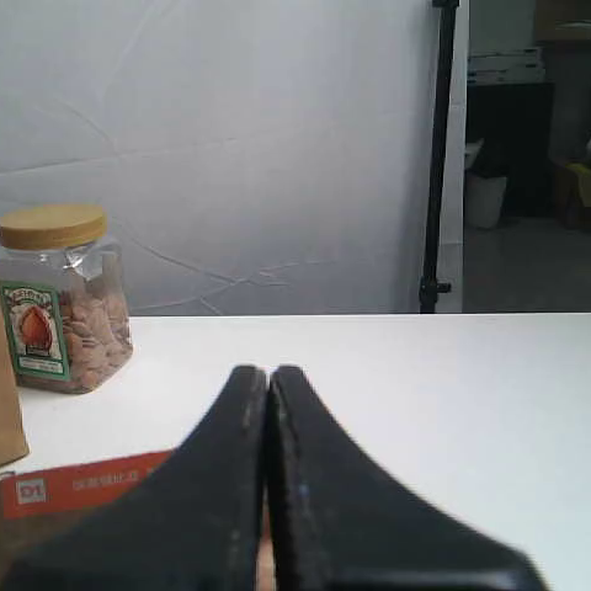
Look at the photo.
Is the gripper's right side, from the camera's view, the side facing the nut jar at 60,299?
no
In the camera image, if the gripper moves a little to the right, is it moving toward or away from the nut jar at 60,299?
away from
